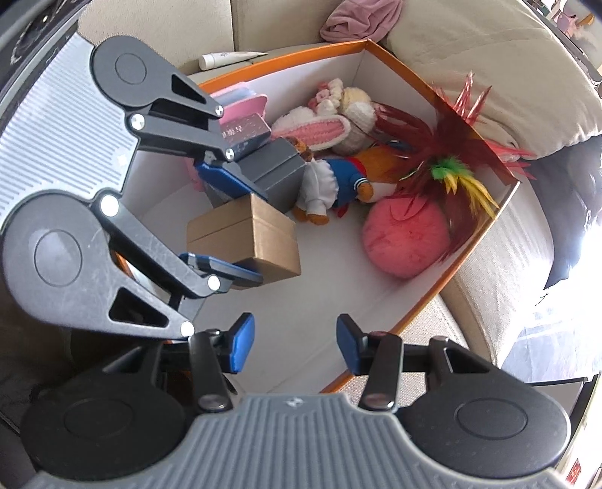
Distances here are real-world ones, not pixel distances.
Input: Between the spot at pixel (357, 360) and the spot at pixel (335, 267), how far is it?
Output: About 17.2 cm, straight-line.
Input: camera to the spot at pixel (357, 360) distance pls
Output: Roughly 9.7 cm from the viewpoint.
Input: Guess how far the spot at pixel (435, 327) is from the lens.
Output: Its depth is about 27.7 cm.
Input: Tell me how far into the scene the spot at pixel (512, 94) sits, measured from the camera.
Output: I'd estimate 29.9 cm.
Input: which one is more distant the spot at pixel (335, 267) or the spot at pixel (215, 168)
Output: The spot at pixel (335, 267) lies farther out.
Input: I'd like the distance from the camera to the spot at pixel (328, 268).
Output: It's 26.5 cm away.
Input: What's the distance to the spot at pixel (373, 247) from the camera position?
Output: The camera is 24.7 cm from the spot at pixel (373, 247).
